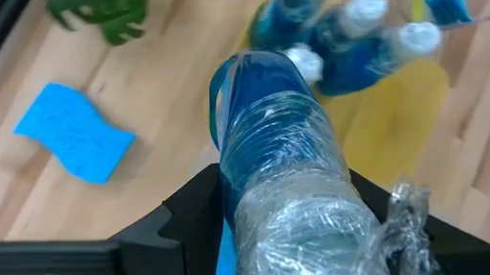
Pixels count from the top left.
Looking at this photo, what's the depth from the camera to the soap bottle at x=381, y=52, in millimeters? Somewhere near 287mm.
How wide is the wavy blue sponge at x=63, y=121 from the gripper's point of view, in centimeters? 6.3cm, roughly.
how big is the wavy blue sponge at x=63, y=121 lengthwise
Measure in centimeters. 10.3cm.
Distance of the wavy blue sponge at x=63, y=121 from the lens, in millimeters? Maybe 324mm.
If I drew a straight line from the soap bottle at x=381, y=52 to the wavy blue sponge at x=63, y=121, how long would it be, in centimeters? I get 32.6cm.
